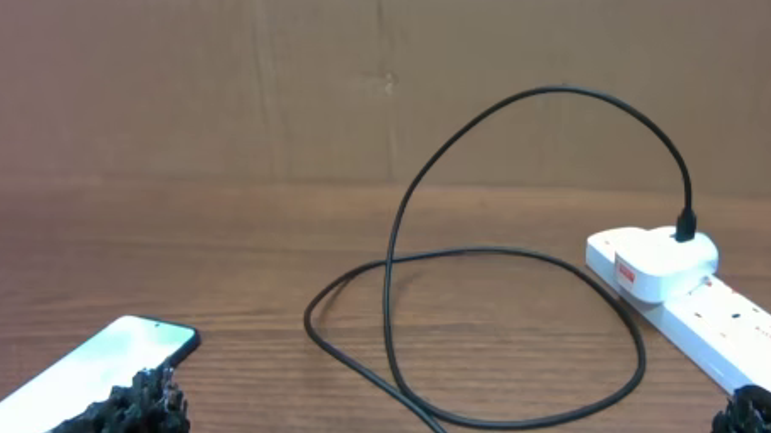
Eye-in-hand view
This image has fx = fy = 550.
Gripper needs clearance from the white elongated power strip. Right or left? left
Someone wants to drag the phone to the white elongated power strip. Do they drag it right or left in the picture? right
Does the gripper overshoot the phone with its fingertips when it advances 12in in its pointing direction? yep
